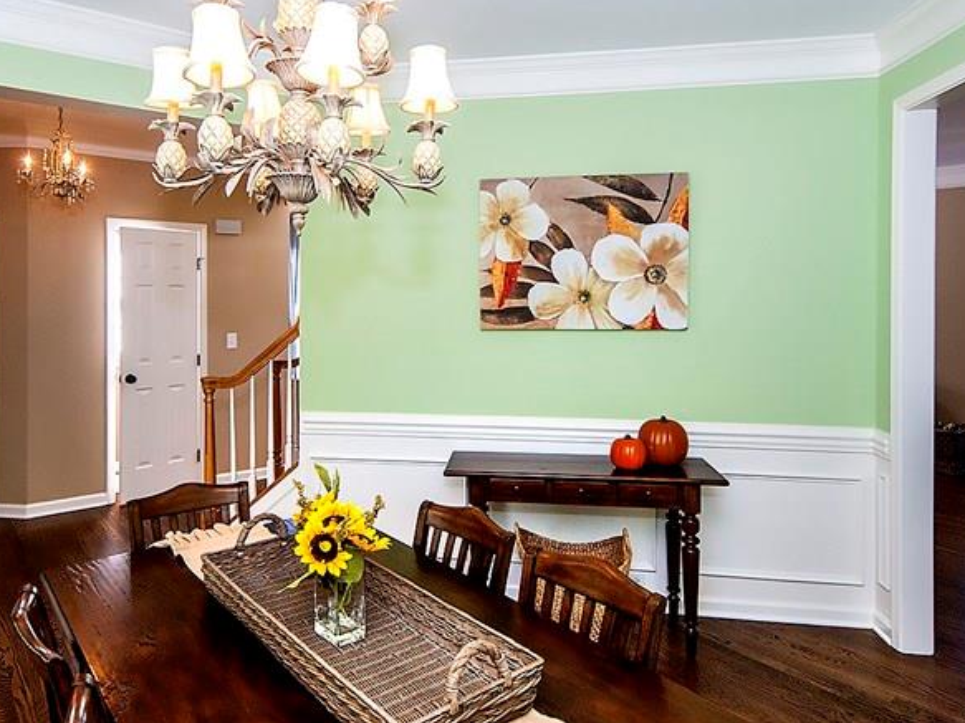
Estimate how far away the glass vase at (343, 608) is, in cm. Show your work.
Edge pixels: (339, 577), (339, 649)
Physical span ≈ 16.2 cm
Apparent span = 649 − 577 = 72 px
Focal length ≈ 690 px
Depth = focal length × physical span ÷ apparent span = 690 × 16.2 ÷ 72 = 155.2 cm
